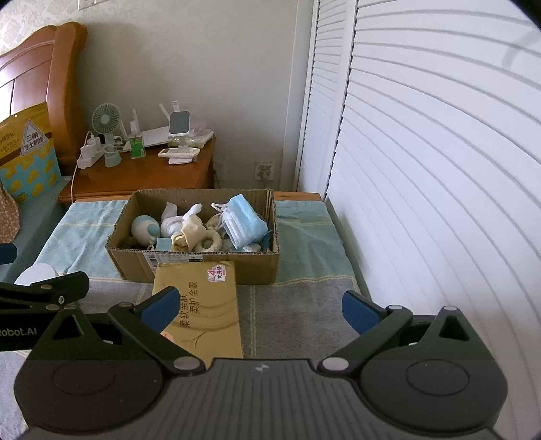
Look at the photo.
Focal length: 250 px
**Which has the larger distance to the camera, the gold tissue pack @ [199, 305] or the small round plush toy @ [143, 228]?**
the small round plush toy

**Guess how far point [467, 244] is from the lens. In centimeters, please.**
16.2 cm

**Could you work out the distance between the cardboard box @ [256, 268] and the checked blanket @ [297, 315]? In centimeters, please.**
7.8 cm

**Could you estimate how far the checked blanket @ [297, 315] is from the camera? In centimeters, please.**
29.8 cm

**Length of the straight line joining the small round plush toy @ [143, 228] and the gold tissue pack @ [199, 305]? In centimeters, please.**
16.7 cm

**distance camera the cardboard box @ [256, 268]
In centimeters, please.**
30.8 cm

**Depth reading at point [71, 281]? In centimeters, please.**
12.4 cm

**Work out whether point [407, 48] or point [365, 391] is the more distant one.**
point [407, 48]

